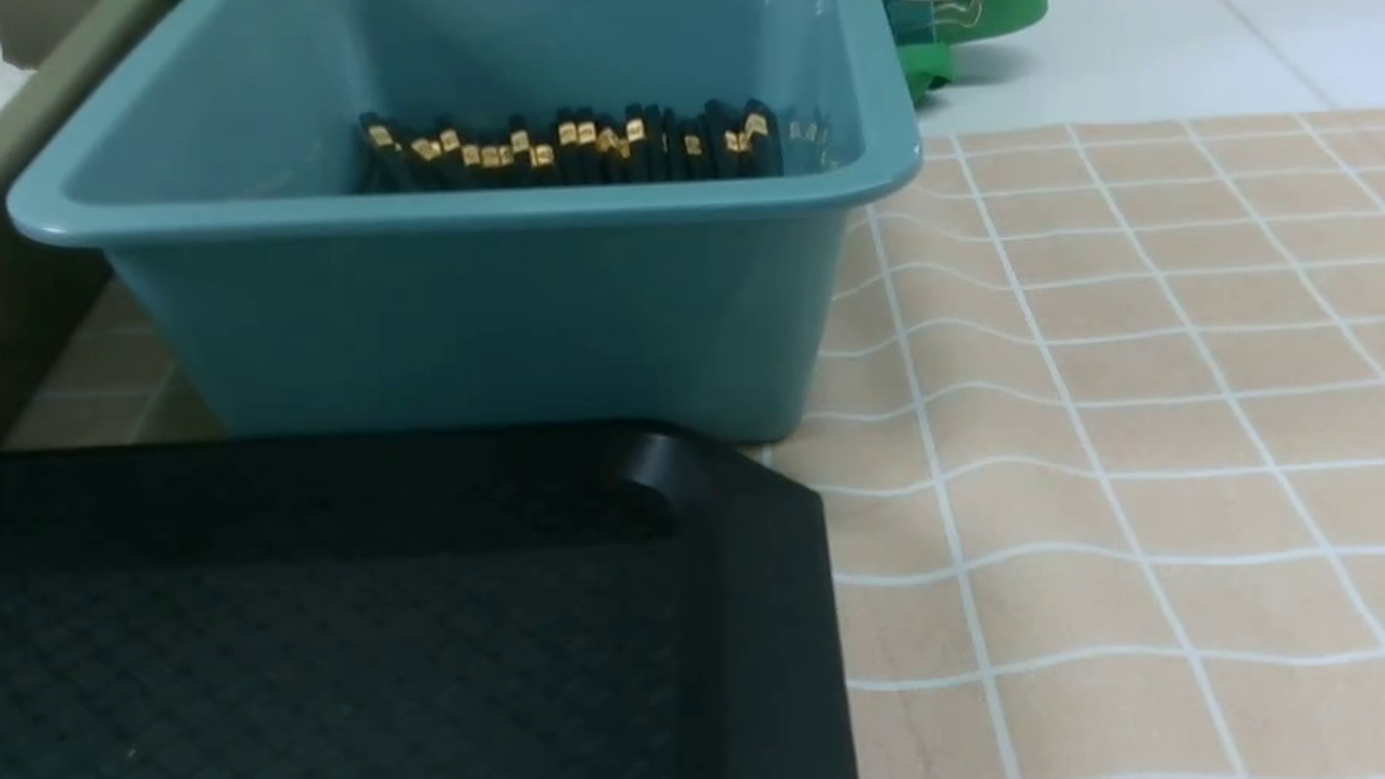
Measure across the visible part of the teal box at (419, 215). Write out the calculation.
True size: about 20.1 cm
Endpoints: (11, 215), (847, 215)
Apparent size = 847 - 11 = 836 px
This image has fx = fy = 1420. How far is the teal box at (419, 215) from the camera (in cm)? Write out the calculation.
Distance = focal length * true size / apparent size = 1420 * 20.1 / 836 = 34.1 cm
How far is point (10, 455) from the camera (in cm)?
39.0
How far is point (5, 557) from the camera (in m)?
0.377
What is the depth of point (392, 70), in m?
0.557
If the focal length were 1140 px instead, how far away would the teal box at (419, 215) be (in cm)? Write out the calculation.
Distance = focal length * true size / apparent size = 1140 * 20.1 / 836 = 27.4 cm
